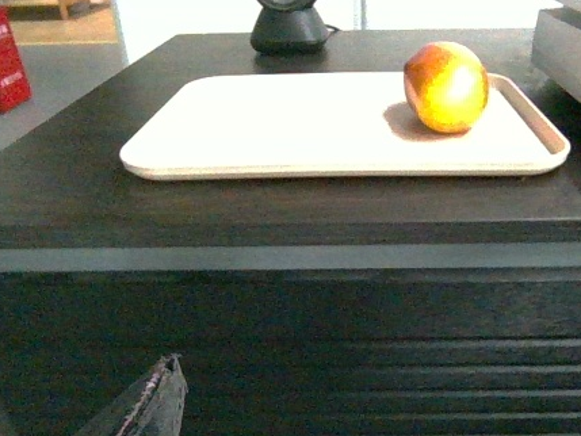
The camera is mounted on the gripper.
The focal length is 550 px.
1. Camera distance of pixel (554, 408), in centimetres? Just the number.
34
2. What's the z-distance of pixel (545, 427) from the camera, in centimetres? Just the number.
35
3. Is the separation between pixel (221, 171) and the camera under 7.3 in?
No
